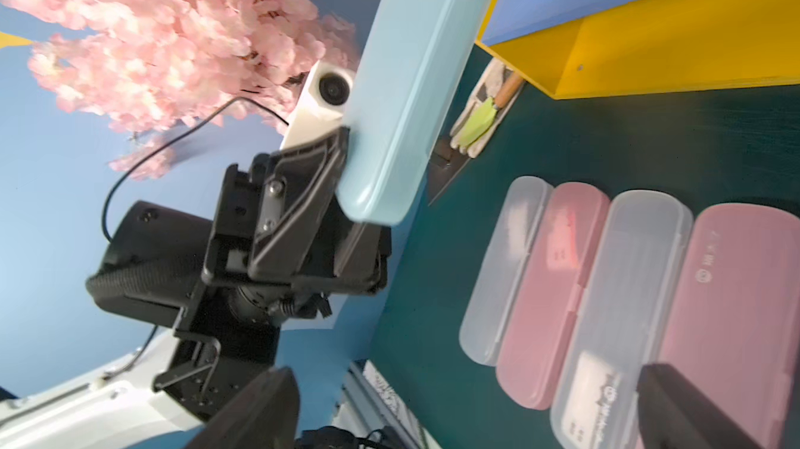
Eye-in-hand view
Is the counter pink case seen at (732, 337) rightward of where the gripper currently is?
Yes
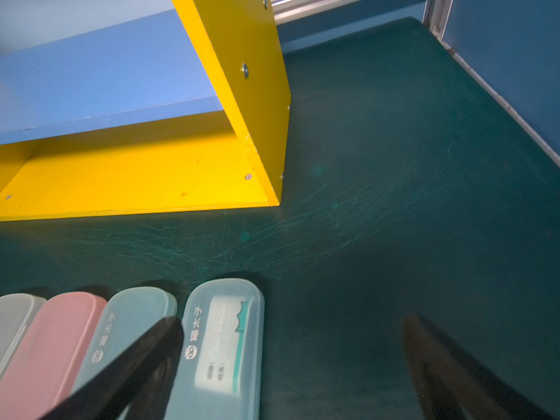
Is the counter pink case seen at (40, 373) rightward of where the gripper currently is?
No
